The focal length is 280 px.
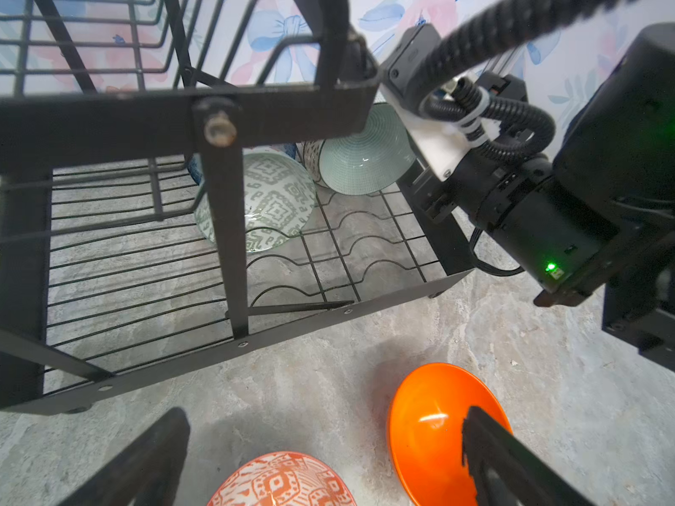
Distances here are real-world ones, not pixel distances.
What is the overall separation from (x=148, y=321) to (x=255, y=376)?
0.115 m

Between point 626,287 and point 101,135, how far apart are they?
0.251m

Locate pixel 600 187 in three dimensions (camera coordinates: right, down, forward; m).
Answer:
(0.130, -0.030, 0.147)

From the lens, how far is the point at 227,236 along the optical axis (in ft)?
0.373

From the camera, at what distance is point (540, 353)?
362 millimetres

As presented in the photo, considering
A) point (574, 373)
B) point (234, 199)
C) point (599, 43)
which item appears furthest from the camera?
point (599, 43)

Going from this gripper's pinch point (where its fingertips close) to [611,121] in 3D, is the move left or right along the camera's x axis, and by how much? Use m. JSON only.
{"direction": "right", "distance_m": 0.127}

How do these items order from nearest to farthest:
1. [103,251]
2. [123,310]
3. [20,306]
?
[20,306]
[123,310]
[103,251]

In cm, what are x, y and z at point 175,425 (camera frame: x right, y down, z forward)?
(-4.9, 4.9, 8.2)

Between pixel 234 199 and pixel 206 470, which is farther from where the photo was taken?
pixel 206 470

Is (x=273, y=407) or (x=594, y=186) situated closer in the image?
(x=594, y=186)

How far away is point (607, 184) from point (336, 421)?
0.257m

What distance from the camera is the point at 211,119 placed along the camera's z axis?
0.237 feet

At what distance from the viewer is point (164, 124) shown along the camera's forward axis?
0.070 meters

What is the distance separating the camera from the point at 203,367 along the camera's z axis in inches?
9.88

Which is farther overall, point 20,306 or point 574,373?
point 574,373

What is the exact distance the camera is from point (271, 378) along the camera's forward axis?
27.2cm

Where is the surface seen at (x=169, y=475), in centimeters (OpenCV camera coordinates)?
(-4.9, 6.1, 7.9)

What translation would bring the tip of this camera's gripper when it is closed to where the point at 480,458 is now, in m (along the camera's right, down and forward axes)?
(0.047, 0.004, -0.008)

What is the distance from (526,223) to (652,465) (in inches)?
14.24

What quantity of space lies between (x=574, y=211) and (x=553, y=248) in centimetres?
2.2

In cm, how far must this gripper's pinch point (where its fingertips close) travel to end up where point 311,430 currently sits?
19.7

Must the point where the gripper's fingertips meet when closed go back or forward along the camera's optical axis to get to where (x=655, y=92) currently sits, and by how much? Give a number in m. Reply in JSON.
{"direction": "forward", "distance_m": 0.025}

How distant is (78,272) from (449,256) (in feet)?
1.314

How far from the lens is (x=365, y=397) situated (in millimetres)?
286

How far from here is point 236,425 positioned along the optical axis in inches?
9.71

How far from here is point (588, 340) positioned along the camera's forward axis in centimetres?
39.1
